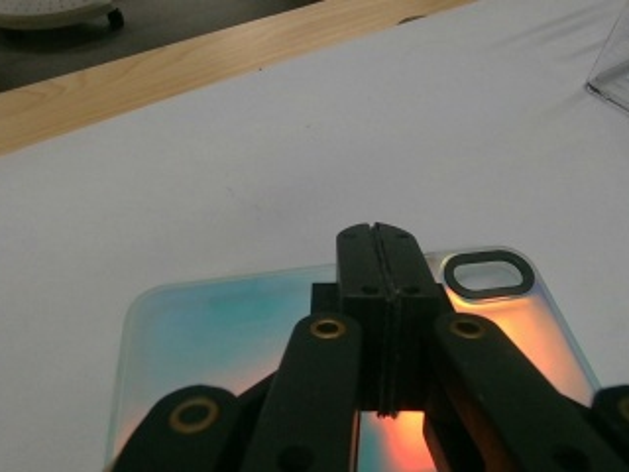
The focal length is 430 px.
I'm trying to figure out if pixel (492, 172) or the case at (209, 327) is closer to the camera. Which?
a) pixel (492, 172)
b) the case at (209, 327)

b

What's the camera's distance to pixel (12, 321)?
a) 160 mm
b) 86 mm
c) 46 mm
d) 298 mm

a

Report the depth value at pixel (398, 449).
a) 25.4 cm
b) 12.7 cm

b

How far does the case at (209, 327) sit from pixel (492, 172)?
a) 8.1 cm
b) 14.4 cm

b

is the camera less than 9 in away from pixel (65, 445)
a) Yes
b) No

a

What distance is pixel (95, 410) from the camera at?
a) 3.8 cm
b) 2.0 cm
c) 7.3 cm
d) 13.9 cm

d

